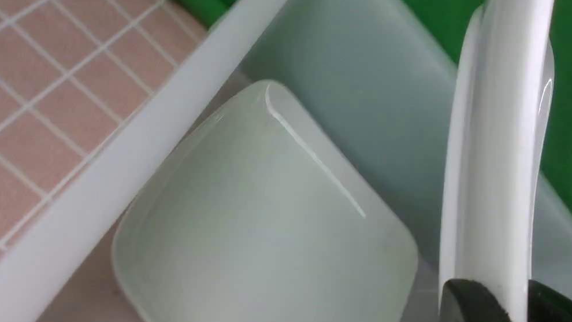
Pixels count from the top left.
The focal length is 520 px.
Prompt: How far is the spot at pixel 491,281 from where the picture was taken? Use a full sentence.
Response: The spot at pixel 491,281 appears at a camera distance of 10.2 cm.

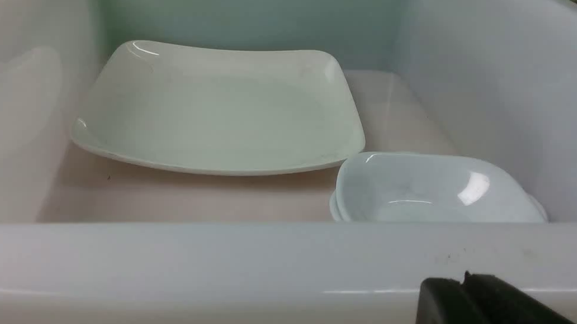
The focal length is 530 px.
Prompt: How far is the spot at pixel 542,38 from where the picture was taken? Use a full sentence.
Response: The spot at pixel 542,38 appears at a camera distance of 37.8 cm.

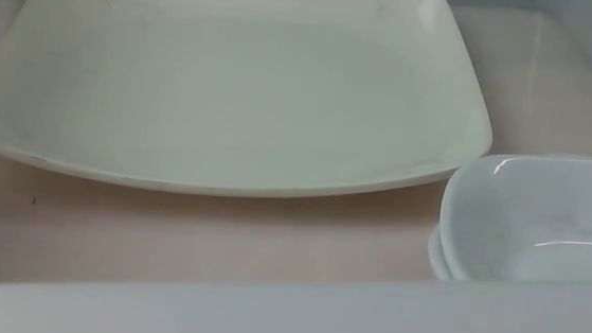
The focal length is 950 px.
Prompt: How far is the spot at pixel 157,141 from where the picture was taken? Use a full sentence.
Response: The spot at pixel 157,141 appears at a camera distance of 44.4 cm.

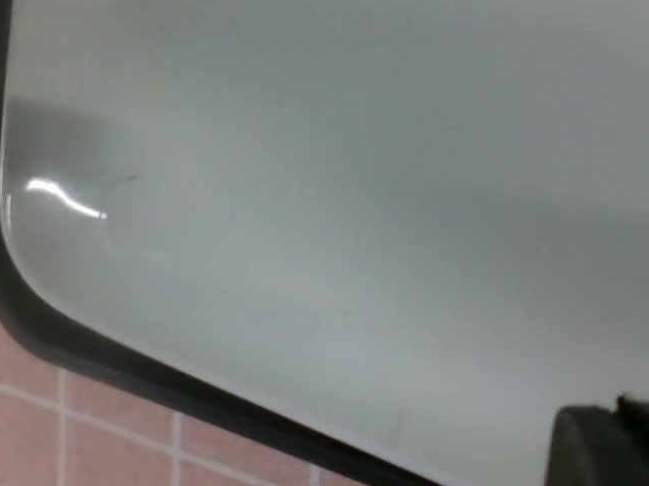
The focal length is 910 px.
Prompt: How far is the spot at pixel 338,171 from where the picture was taken? Use a full sentence.
Response: The spot at pixel 338,171 appears at a camera distance of 23.8 cm.

